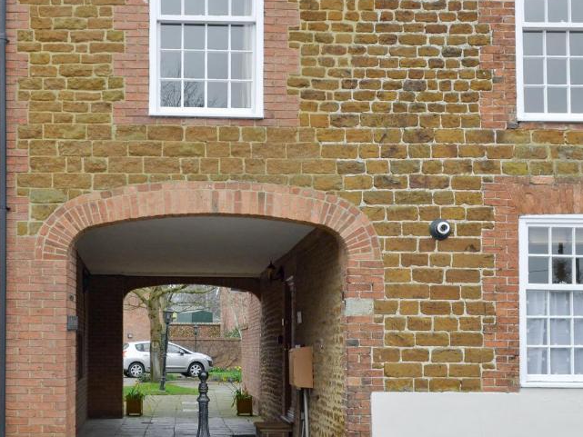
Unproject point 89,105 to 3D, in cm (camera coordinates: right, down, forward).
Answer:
(-226, -126, 1289)

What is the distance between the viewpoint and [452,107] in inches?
522

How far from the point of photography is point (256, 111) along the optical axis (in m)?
13.1

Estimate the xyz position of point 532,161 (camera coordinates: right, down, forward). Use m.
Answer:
(2.74, -0.65, 13.27)

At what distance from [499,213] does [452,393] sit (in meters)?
2.10

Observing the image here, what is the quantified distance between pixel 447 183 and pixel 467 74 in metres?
1.27

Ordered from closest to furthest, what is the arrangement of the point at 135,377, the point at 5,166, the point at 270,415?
1. the point at 5,166
2. the point at 270,415
3. the point at 135,377

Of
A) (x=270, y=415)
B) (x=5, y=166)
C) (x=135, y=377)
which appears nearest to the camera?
(x=5, y=166)

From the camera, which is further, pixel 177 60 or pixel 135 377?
pixel 135 377

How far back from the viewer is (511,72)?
1332cm

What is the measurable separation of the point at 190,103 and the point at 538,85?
4020 mm

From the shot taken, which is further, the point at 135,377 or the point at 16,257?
the point at 135,377

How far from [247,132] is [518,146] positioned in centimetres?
309

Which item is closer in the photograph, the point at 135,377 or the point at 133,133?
the point at 133,133

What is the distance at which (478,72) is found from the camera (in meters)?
13.3

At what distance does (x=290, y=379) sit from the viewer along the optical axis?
55.1ft

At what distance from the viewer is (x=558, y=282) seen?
13.4 m

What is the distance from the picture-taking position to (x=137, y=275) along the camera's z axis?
23809 mm

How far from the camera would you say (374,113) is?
520 inches

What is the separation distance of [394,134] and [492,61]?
142 cm

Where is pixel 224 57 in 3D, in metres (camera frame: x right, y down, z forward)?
(-0.77, -1.84, 13.17)

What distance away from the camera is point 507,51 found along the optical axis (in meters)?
13.3

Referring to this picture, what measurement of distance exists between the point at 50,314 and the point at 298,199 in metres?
3.03
